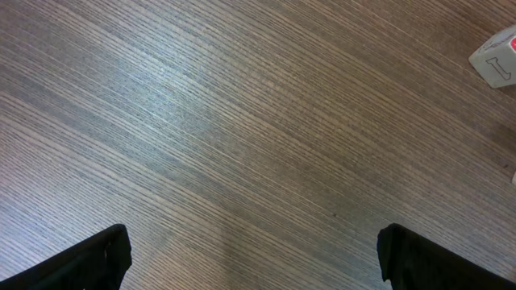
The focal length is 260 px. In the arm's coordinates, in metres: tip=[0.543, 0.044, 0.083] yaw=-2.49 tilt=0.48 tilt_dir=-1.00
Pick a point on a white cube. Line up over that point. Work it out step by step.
White cube: at (493, 59)
Where the gripper would land: (252, 195)
Offset right in the image ≈ 0.162 m
Offset up in the image ≈ 0.095 m
Image right, in the arm's axes = (cos(yaw), sin(yaw)) = (cos(-2.49), sin(-2.49)) = (-0.795, -0.606)
Image up, in the arm's axes = (-sin(yaw), cos(yaw)) = (0.606, -0.795)
Move = offset right × image right + offset up × image up = 0.162 × (-0.795, -0.606) + 0.095 × (0.606, -0.795) = (-0.071, -0.174) m
Target = tip + move = (0.543, 0.044) + (-0.071, -0.174) = (0.472, -0.130) m
Distance to move = √((-0.071)² + (-0.174)²) = 0.188 m
Lined up before the move (within 0.02 m)? 0.188 ≥ 0.02, so no
